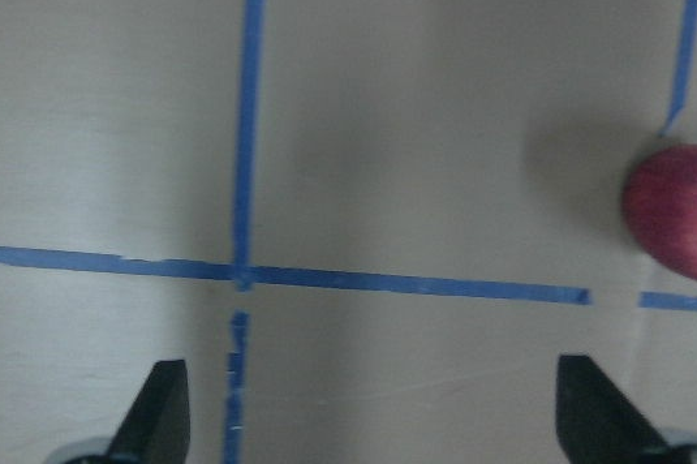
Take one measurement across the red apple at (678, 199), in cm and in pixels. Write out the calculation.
Physical size: about 7.1 cm
Edge pixels: (678, 145), (678, 273)
Apparent size = 273 - 145 = 128 px
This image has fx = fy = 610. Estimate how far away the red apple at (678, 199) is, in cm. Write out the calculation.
Depth = focal length * physical size / apparent size = 610 * 7.1 / 128 = 33.8 cm
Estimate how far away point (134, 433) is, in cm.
11.2
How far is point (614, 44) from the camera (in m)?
0.335
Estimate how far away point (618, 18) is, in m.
0.332
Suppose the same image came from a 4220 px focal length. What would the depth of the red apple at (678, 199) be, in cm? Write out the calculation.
Depth = focal length * physical size / apparent size = 4220 * 7.1 / 128 = 234.1 cm
